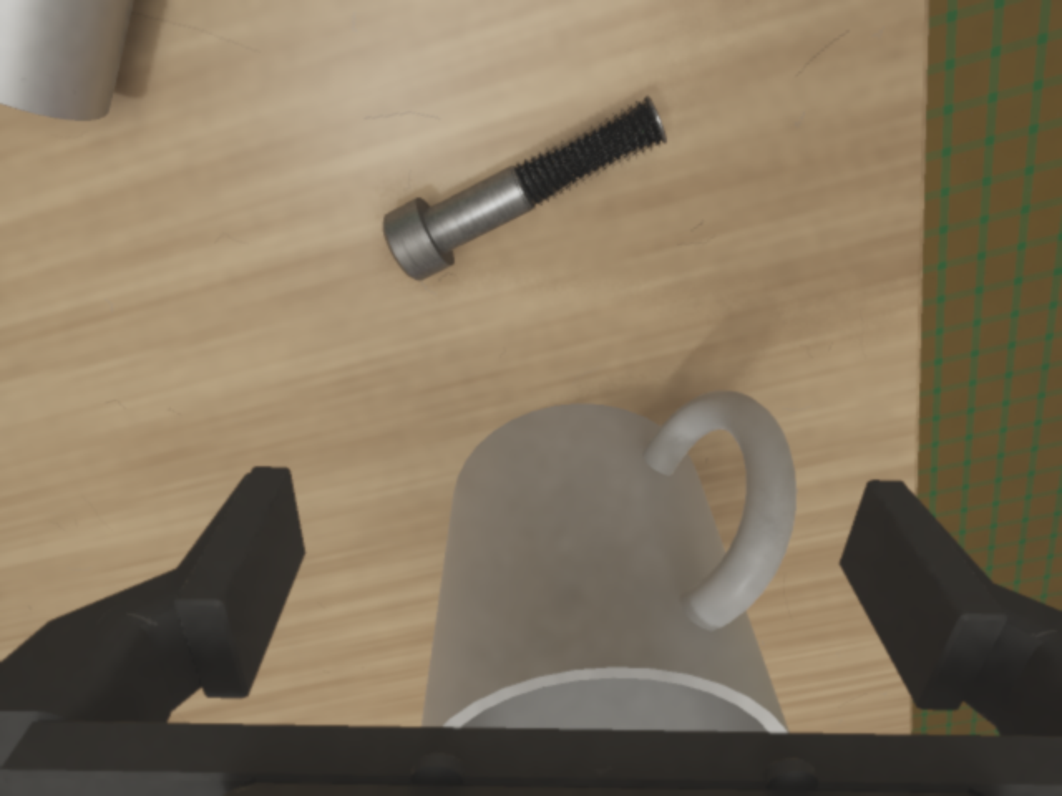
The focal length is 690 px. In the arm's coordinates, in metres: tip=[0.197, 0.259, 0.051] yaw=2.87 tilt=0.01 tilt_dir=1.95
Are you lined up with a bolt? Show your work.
Bolt: at (511, 191)
Spot straight below the gripper: (555, 301)
Gap right in the image ≈ -0.013 m
Gap up in the image ≈ 0.034 m
Image right, in the arm's axes = (cos(yaw), sin(yaw)) = (cos(2.87), sin(2.87)) = (-0.963, 0.268)
Image up, in the arm's axes = (-sin(yaw), cos(yaw)) = (-0.268, -0.963)
Move = gap right · image right + gap up · image up = -0.013 · (-0.963, 0.268) + 0.034 · (-0.268, -0.963) = (0.003, -0.036) m
Goal = tip + move = (0.197, 0.259) + (0.003, -0.036) = (0.200, 0.223) m
Distance to move = √(0.003² + (-0.036)²) = 0.036 m
Lined up (within 0.02 m)? 0.036 ≥ 0.02, so no
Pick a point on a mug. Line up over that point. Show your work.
Mug: at (609, 574)
Spot straight below the gripper: (555, 301)
Gap right in the image ≈ 0.010 m
Gap up in the image ≈ -0.033 m
Image right, in the arm's axes = (cos(yaw), sin(yaw)) = (cos(2.87), sin(2.87)) = (-0.963, 0.268)
Image up, in the arm's axes = (-sin(yaw), cos(yaw)) = (-0.268, -0.963)
Move = gap right · image right + gap up · image up = 0.010 · (-0.963, 0.268) + (-0.033) · (-0.268, -0.963) = (-0.001, 0.034) m
Goal = tip + move = (0.197, 0.259) + (-0.001, 0.034) = (0.196, 0.293) m
Distance to move = √((-0.001)² + 0.034²) = 0.034 m
Lined up before the move (within 0.02 m)? 0.034 ≥ 0.02, so no
